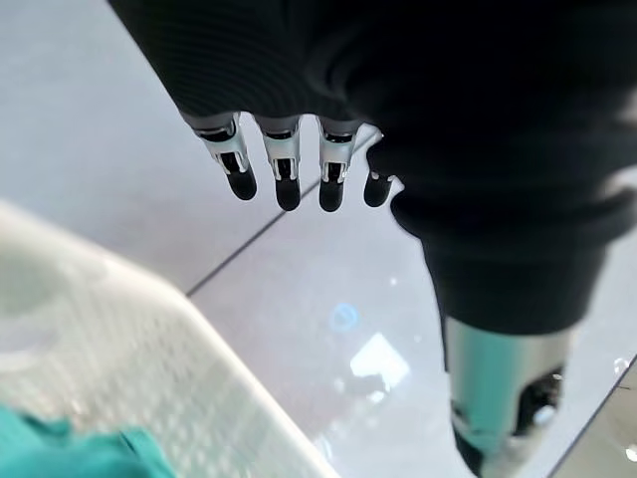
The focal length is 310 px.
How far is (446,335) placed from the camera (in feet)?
0.290

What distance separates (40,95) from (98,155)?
14.0 centimetres

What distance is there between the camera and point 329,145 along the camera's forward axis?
17.8 cm

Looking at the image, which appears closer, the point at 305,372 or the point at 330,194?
the point at 330,194

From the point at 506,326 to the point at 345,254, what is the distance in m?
0.434

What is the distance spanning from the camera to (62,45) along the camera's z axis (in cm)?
50.5

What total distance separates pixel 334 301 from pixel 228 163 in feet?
1.108

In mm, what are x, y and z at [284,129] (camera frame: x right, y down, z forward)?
(-21, -66, 161)

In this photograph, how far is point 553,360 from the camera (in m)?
0.076

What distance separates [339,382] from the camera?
46.4 centimetres

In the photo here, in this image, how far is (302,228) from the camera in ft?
1.640

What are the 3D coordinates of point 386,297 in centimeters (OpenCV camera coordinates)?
(9.8, 6.4, 49.6)

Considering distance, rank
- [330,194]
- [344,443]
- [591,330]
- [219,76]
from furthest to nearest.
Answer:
[591,330] → [344,443] → [330,194] → [219,76]

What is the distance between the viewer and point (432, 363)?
1.597 ft

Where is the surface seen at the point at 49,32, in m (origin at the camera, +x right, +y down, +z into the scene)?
(-0.456, -0.372, 0.506)

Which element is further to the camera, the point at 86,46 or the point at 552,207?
the point at 86,46

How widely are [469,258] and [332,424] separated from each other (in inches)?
18.12

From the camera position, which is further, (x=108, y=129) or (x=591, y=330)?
(x=591, y=330)

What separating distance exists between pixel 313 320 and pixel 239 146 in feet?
1.130

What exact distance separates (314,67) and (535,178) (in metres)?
0.044

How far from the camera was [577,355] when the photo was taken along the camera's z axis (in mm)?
612

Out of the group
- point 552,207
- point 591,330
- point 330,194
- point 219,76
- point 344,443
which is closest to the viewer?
point 552,207

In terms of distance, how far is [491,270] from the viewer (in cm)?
6.0
